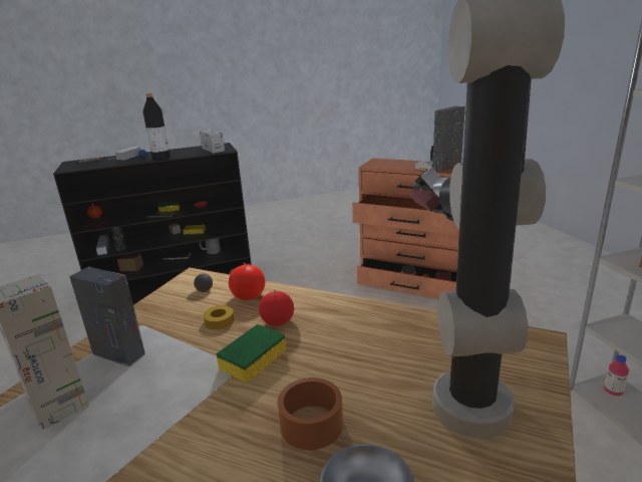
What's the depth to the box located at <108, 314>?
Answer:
31.3 in
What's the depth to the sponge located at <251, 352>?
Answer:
31.3 in
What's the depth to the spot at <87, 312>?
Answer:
32.4 in
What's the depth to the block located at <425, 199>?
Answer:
34.7 in
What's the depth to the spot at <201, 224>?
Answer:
106.4 in
